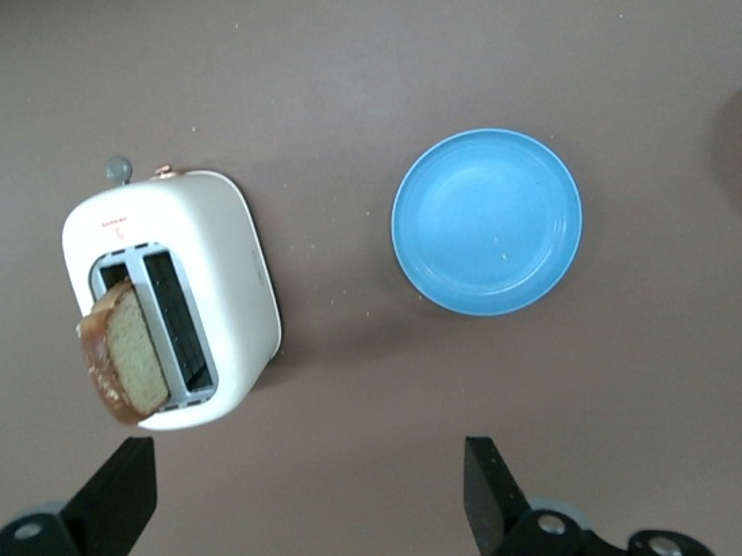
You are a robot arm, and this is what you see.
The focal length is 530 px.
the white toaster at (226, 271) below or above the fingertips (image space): Above
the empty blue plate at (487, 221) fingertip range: 44.7 centimetres
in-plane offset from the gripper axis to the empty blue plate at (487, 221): 16.4 centimetres right, 5.7 centimetres up
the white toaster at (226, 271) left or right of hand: Left
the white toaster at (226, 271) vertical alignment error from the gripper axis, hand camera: 1.5 centimetres up
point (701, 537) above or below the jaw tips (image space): Below
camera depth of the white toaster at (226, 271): 47.2 centimetres
